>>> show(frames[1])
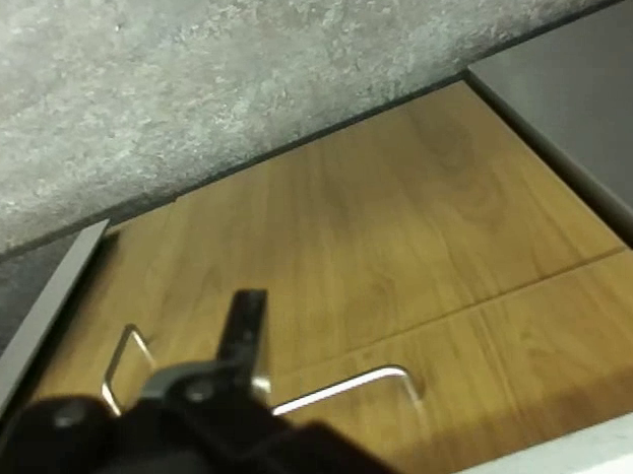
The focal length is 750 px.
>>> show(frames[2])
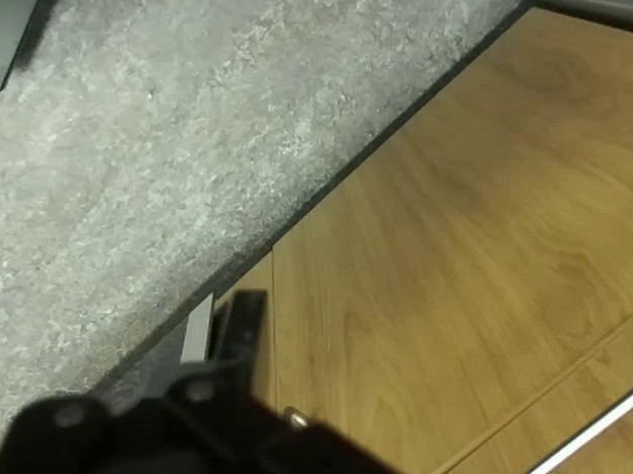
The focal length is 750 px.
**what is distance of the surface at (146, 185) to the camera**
approx. 1062 mm

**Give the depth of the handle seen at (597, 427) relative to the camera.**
approx. 370 mm

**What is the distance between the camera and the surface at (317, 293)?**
approx. 769 mm

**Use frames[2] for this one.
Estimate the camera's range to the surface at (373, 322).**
approx. 639 mm

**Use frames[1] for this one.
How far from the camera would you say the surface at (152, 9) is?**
approx. 1105 mm

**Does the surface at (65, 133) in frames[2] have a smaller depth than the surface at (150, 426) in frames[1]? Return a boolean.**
false

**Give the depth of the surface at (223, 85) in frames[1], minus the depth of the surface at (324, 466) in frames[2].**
1064 mm

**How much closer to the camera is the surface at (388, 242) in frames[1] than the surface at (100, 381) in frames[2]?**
460 mm

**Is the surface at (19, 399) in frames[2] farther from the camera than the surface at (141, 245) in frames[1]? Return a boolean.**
true

